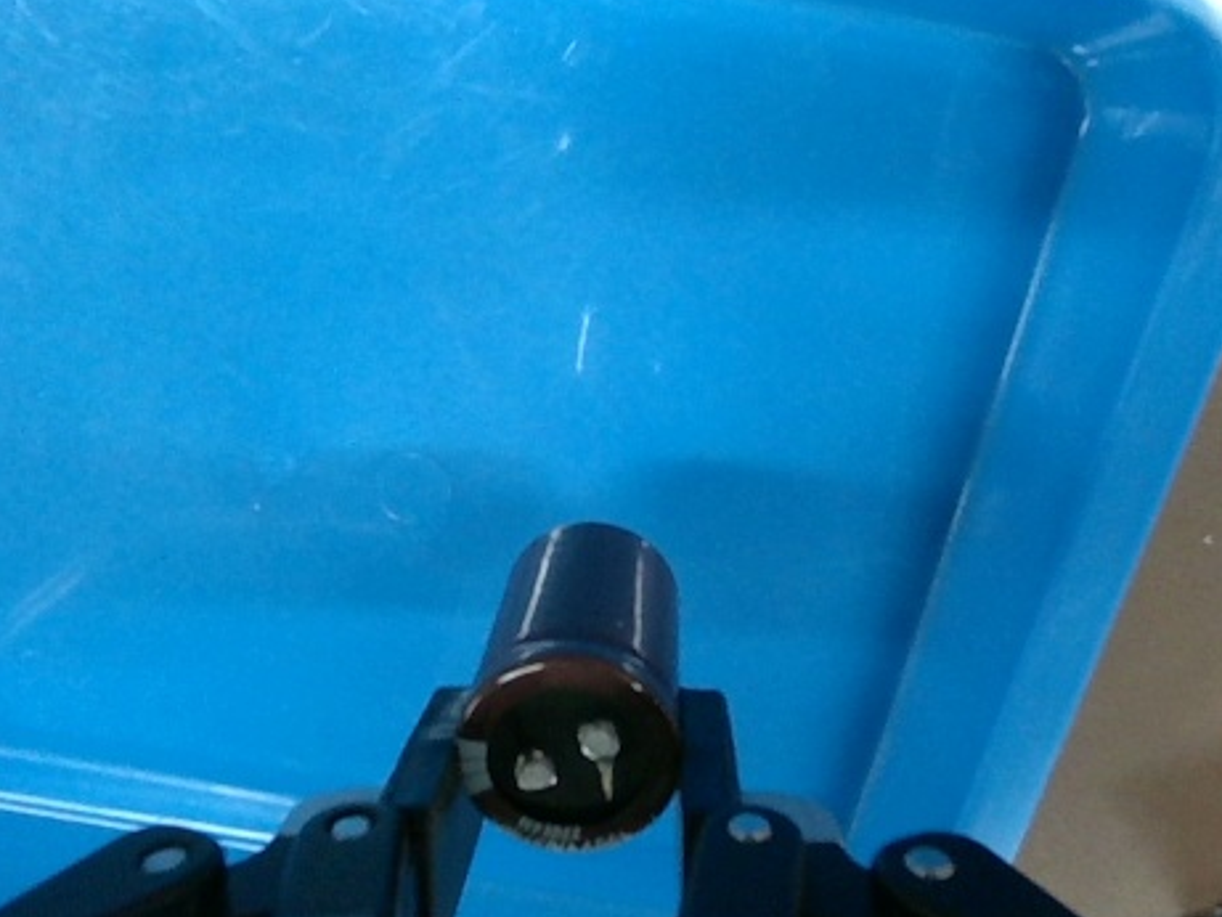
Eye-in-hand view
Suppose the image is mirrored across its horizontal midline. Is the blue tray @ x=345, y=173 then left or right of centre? left
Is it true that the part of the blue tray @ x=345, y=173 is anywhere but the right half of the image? yes
